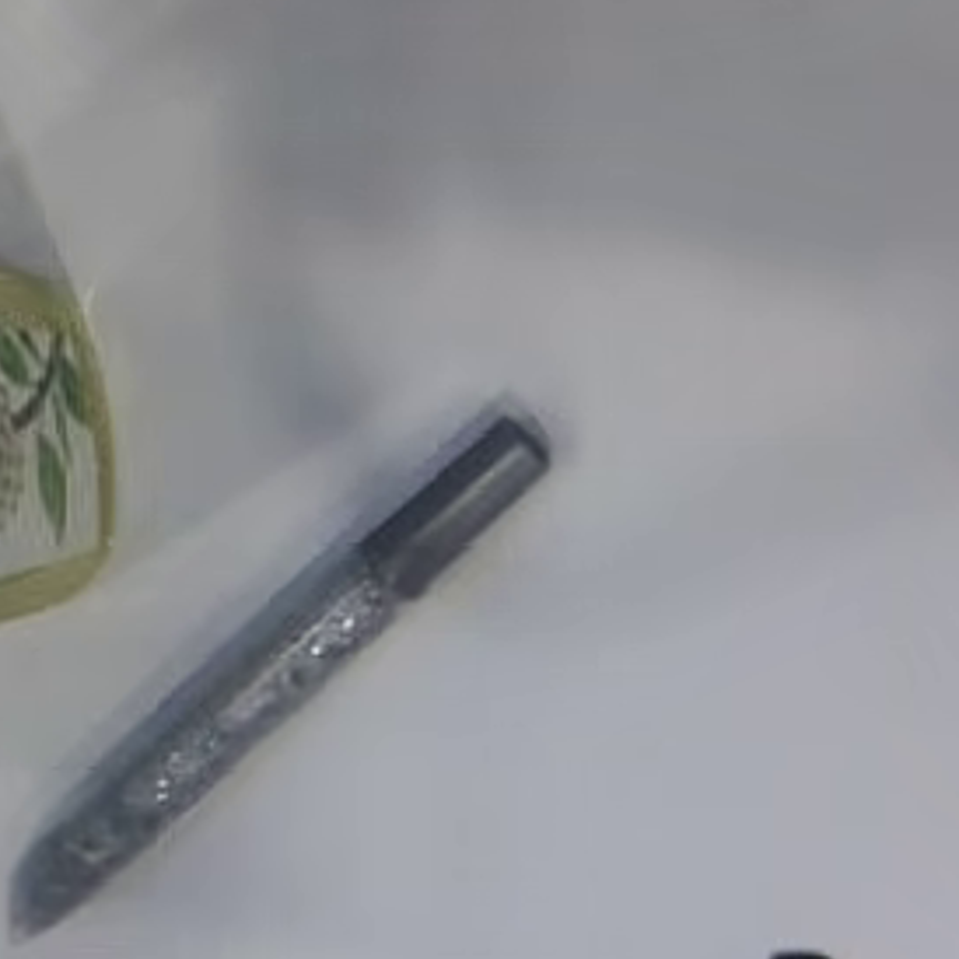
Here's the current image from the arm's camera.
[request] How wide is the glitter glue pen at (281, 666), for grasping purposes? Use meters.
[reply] 0.018 m
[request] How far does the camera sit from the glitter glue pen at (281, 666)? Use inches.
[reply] 11.4 in
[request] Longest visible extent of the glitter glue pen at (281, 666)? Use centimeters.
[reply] 12.9 cm
